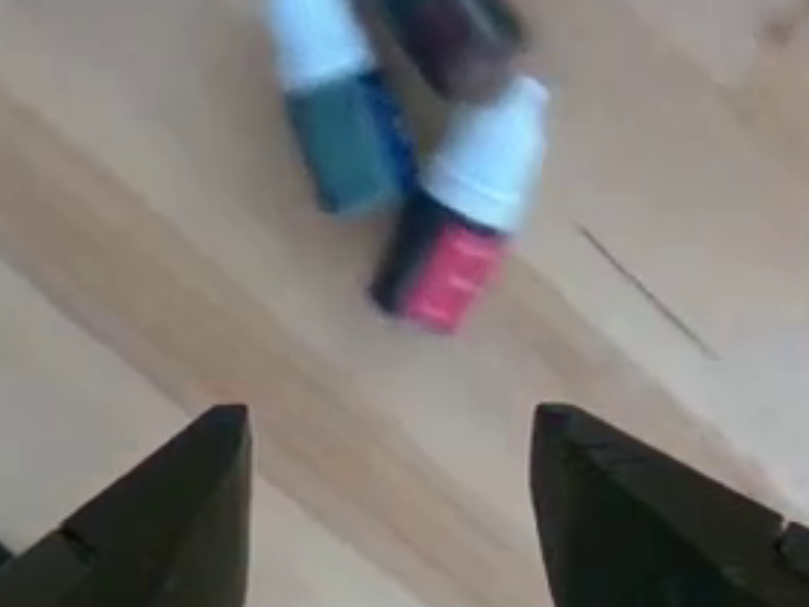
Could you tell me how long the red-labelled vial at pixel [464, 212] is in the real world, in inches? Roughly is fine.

2

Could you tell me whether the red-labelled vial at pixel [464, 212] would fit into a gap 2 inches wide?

Yes

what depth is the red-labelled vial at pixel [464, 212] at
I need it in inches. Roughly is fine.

7

